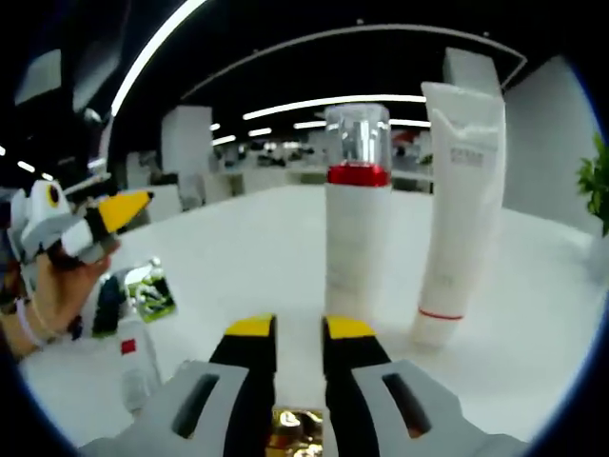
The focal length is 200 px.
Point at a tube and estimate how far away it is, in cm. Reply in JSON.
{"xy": [358, 185], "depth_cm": 10.7}
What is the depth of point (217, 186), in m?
3.37
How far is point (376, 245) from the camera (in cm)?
11.2
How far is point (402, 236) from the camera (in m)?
0.34
